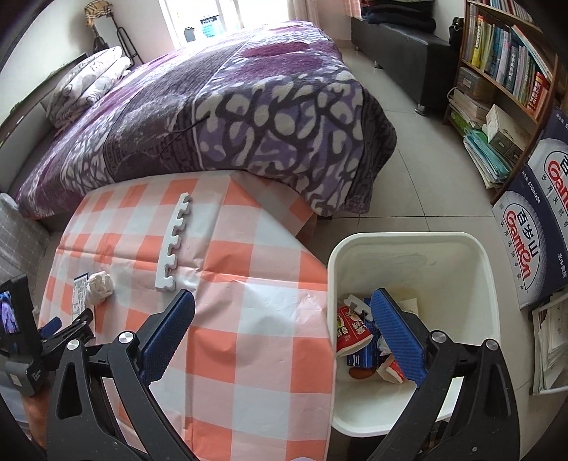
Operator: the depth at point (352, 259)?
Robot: About 0.253m
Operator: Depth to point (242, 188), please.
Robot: About 0.315m
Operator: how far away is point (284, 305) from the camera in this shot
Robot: About 0.212m
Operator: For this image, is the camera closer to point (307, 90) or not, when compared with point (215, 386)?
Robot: No
